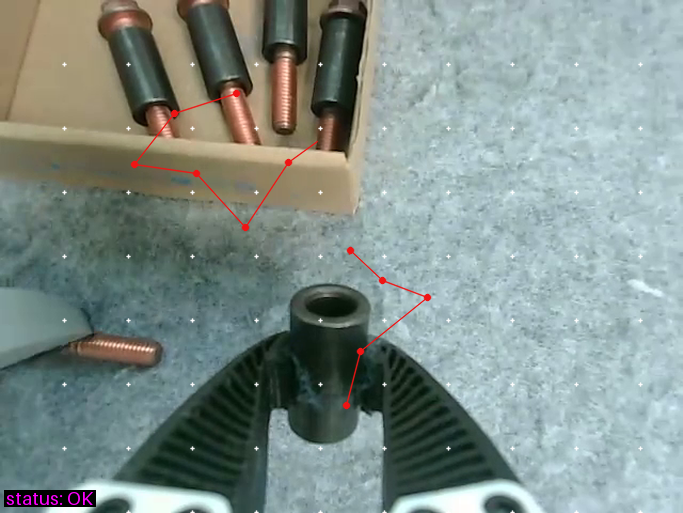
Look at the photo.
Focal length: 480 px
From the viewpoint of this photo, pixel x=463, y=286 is 18.1 centimeters away.
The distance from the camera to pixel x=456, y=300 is 18.1 centimeters.
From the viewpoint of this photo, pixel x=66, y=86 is 20.1 centimeters away.
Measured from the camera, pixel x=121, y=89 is 20.0 centimeters away.
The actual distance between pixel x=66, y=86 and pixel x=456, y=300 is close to 18.2 centimeters.
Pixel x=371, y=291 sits 18.3 centimeters from the camera.
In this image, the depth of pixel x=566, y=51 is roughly 19.6 centimeters.
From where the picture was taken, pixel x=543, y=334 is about 17.7 centimeters away.
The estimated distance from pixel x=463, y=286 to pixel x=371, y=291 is 3.5 centimeters.
